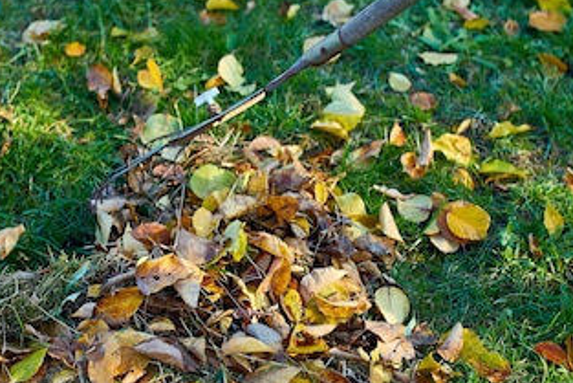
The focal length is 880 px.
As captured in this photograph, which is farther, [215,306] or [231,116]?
[231,116]

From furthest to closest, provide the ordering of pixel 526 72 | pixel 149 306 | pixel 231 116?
pixel 526 72
pixel 231 116
pixel 149 306

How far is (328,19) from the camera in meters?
3.08

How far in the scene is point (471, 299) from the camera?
2.33 metres

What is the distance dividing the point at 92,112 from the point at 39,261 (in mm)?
597

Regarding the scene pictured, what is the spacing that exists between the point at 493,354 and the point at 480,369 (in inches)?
1.8

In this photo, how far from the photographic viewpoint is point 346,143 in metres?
2.66

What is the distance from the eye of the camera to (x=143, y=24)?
3.04 metres

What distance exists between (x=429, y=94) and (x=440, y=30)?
0.34 metres

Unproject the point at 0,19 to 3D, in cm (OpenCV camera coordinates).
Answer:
(-99, -60, 299)

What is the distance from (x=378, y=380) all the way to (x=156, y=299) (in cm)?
55

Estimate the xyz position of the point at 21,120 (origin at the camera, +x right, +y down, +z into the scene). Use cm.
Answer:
(-82, -22, 266)

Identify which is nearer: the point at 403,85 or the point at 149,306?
the point at 149,306

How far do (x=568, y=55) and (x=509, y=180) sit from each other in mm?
646

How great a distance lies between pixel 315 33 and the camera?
3052 millimetres

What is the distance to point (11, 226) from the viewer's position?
238 cm

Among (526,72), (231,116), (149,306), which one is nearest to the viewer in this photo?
(149,306)

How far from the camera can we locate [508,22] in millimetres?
3125

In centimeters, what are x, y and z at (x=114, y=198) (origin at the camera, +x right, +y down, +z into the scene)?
(-47, 2, 236)

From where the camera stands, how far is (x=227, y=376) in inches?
77.2

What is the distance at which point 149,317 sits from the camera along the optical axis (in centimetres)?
205

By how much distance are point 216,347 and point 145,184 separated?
0.57 meters
